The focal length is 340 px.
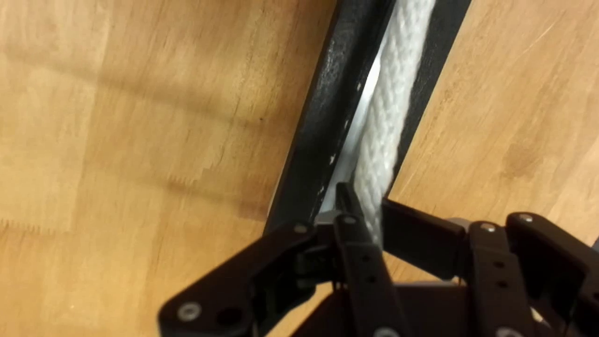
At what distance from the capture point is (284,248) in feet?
0.36

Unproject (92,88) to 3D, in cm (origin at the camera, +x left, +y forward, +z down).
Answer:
(13.2, 21.8, -5.2)

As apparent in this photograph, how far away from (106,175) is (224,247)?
0.10 metres

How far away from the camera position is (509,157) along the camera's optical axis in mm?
283

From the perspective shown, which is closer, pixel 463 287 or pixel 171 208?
pixel 463 287

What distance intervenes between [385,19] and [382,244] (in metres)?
0.11

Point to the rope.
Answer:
[391, 93]

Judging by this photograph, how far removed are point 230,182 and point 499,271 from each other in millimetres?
194

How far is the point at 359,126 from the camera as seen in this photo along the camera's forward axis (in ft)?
0.63

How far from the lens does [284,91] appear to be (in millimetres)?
237

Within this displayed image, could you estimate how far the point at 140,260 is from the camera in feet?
0.86

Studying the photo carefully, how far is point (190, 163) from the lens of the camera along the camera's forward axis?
24.4 centimetres

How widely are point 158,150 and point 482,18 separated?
0.797 feet

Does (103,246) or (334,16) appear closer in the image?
(334,16)

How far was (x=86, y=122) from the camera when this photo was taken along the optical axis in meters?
0.22

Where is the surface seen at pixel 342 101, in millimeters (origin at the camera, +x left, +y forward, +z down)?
(-23, 186, -37)

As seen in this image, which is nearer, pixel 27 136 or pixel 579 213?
pixel 27 136

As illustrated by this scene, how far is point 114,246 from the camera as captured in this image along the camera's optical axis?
0.841 feet
